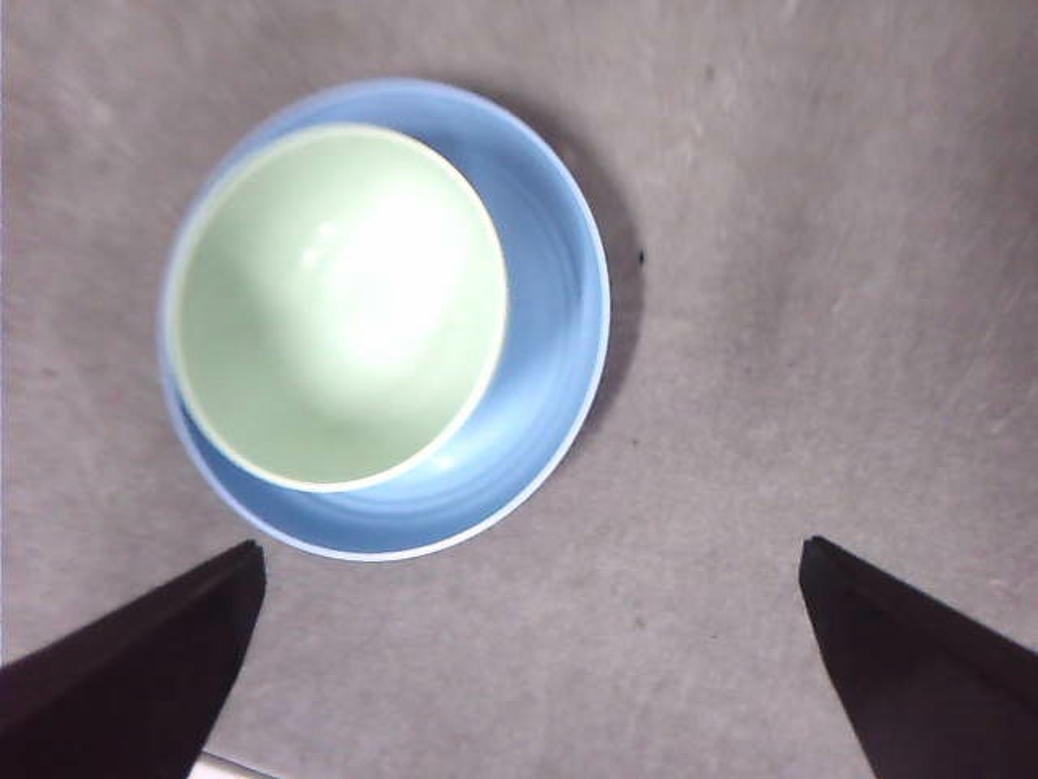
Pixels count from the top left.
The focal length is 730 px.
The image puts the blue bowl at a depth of 0.303 m.
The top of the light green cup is 0.058 m above the table.
